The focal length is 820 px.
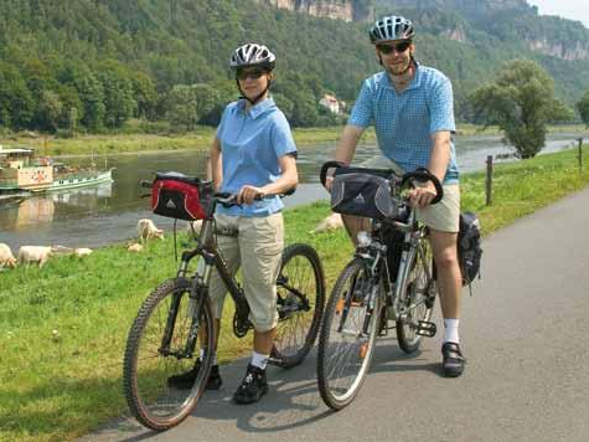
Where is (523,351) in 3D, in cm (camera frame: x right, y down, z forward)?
(161, 92, 599)

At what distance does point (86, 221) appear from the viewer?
33208 millimetres

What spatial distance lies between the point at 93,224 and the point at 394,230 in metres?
28.4

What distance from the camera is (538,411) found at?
15.7 ft

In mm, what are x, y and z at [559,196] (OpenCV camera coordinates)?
(5698, -523, 18447)

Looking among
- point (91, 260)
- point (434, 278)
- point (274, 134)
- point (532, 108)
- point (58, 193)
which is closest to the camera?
point (274, 134)

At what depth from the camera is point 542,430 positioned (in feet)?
14.8

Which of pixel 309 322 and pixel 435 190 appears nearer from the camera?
pixel 435 190

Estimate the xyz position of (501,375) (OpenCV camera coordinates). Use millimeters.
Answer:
(1318, 989, 5433)

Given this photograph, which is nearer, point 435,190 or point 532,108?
point 435,190

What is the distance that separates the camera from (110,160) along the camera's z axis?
75.3m

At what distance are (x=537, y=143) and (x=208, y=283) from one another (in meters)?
60.3

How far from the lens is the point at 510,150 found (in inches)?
3064

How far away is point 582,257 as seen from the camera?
10.2 meters

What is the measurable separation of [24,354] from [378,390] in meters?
3.16

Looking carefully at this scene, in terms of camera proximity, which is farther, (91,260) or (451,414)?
(91,260)

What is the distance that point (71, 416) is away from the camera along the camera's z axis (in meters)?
4.44

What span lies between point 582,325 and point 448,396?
221 cm

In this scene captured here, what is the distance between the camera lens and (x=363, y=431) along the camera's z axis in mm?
4435

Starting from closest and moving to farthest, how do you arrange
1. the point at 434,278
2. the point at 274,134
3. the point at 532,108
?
the point at 274,134
the point at 434,278
the point at 532,108

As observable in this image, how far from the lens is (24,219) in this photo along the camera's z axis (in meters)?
35.0

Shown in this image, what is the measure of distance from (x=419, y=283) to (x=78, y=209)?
113ft

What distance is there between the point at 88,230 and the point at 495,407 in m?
27.0
